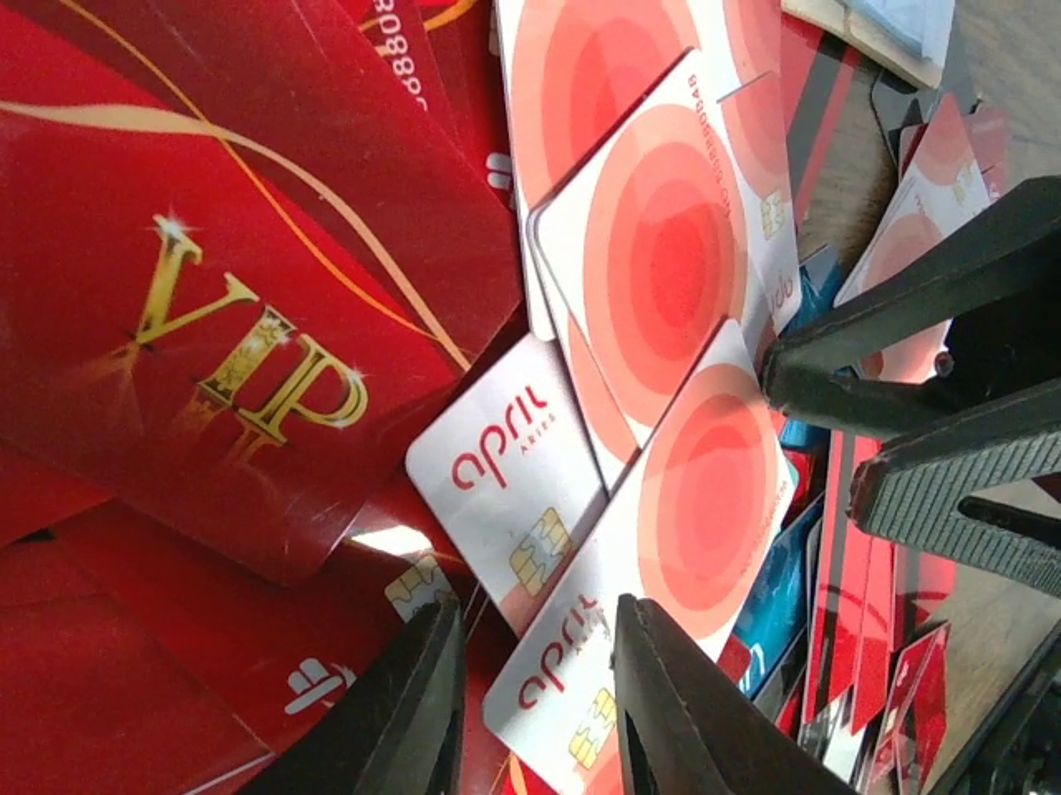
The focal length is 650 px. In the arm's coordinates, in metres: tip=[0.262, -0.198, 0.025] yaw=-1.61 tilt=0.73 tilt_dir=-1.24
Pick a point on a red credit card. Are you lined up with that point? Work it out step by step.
Red credit card: at (271, 285)
Spot straight below the gripper: (530, 632)
Gap right in the image: about -0.032 m
Gap up in the image: about 0.052 m
Image right, in the arm's axes = (cos(yaw), sin(yaw)) = (cos(-1.61), sin(-1.61)) = (-0.039, -0.999)
Image up, in the arm's axes = (-sin(yaw), cos(yaw)) = (0.999, -0.039)
Move = gap right * image right + gap up * image up = -0.032 * (-0.039, -0.999) + 0.052 * (0.999, -0.039) = (0.053, 0.030) m
Target = tip + move = (0.262, -0.198) + (0.053, 0.030) = (0.315, -0.168) m
Length of the move = sqrt(0.053^2 + 0.030^2) = 0.061 m
Lined up (within 0.02 m)? 0.061 >= 0.02, so no
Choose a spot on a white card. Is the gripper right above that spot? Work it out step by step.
White card: at (503, 467)
Spot straight below the gripper: (530, 632)
Gap right in the image: about -0.002 m
Gap up in the image: about 0.026 m
Image right, in the arm's axes = (cos(yaw), sin(yaw)) = (cos(-1.61), sin(-1.61)) = (-0.039, -0.999)
Image up, in the arm's axes = (-sin(yaw), cos(yaw)) = (0.999, -0.039)
Move = gap right * image right + gap up * image up = -0.002 * (-0.039, -0.999) + 0.026 * (0.999, -0.039) = (0.026, 0.001) m
Target = tip + move = (0.262, -0.198) + (0.026, 0.001) = (0.288, -0.197) m
Length of the move = sqrt(0.026^2 + 0.001^2) = 0.026 m
Lined up (within 0.02 m)? 0.026 >= 0.02, so no
